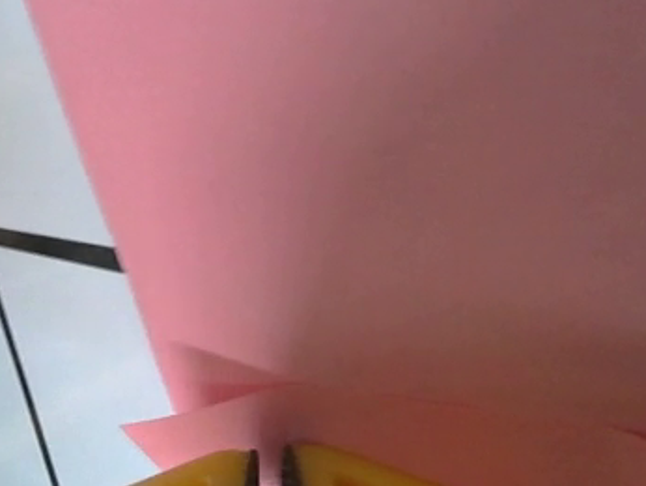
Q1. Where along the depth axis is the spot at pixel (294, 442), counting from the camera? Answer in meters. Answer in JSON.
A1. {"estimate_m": 0.092}

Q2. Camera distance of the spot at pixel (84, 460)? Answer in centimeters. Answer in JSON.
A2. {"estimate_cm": 14.1}

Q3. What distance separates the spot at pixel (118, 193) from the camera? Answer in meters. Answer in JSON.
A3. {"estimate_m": 0.100}

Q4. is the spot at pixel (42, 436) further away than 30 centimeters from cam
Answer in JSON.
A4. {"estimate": false}

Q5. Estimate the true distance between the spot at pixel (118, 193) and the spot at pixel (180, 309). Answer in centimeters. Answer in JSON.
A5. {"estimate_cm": 1.8}

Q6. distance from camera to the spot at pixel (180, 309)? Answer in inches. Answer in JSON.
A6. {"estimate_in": 3.9}

